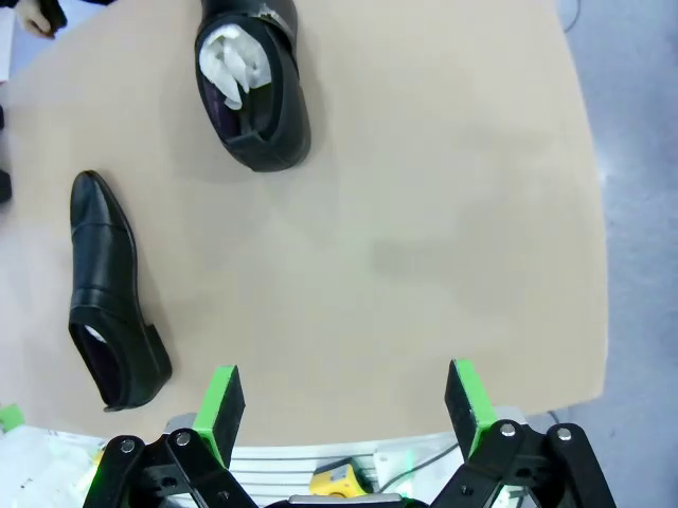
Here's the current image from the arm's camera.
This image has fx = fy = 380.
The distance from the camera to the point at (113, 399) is 34 cm.
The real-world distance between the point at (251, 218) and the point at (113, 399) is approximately 24 cm.
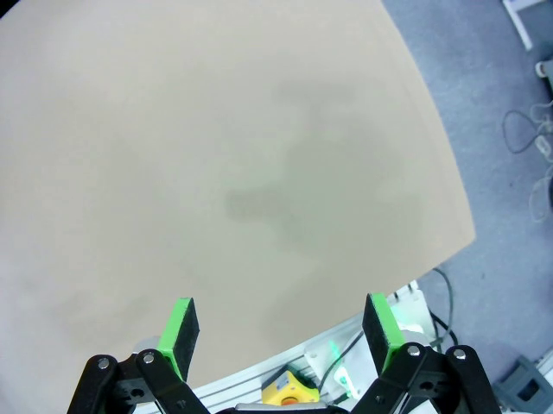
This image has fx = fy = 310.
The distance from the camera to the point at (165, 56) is 29 cm.
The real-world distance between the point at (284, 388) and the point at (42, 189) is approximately 48 cm.
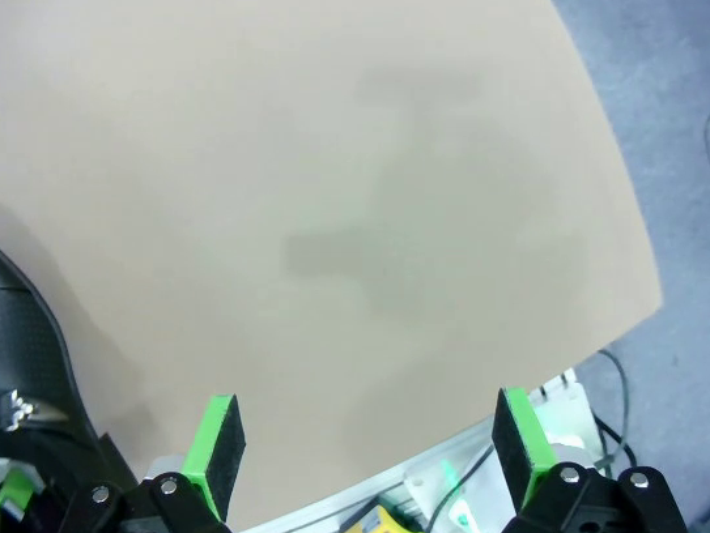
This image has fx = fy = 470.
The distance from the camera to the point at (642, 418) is 142 cm.
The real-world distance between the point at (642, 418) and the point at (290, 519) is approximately 144 cm.
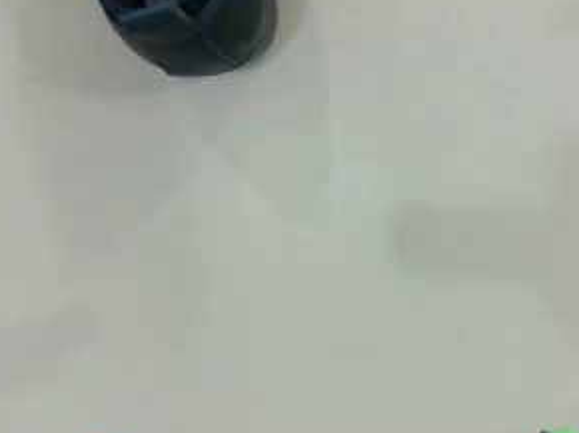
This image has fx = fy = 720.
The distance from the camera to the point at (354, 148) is 36 cm.
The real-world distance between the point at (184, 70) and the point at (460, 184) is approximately 14 cm.
